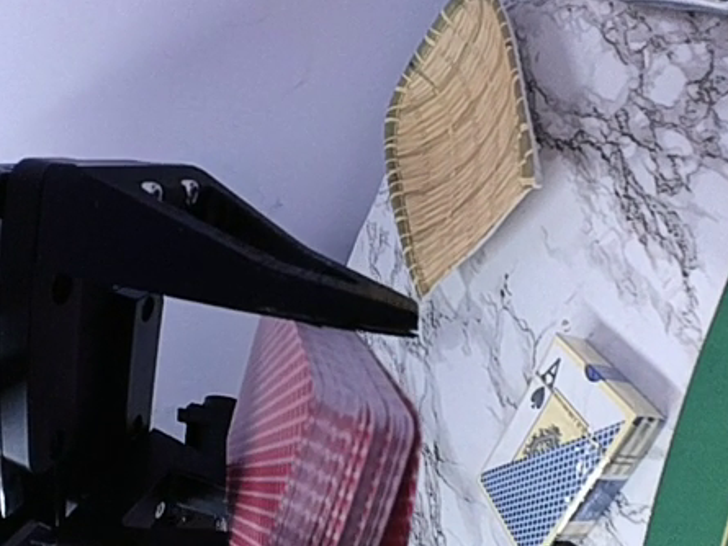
the point at x=121, y=414 camera depth: 151 millimetres
the point at x=632, y=77 z distance from camera: 258 millimetres
the point at x=329, y=262 z-depth: 135 millimetres
the point at x=408, y=110 depth value: 457 millimetres
the point at x=8, y=22 or the point at x=498, y=502 nearer camera: the point at x=498, y=502
estimated 3D distance, the point at x=121, y=414 to the point at x=498, y=502: 187 millimetres
the point at x=329, y=262 ↔ the point at x=8, y=22 distance: 490 millimetres
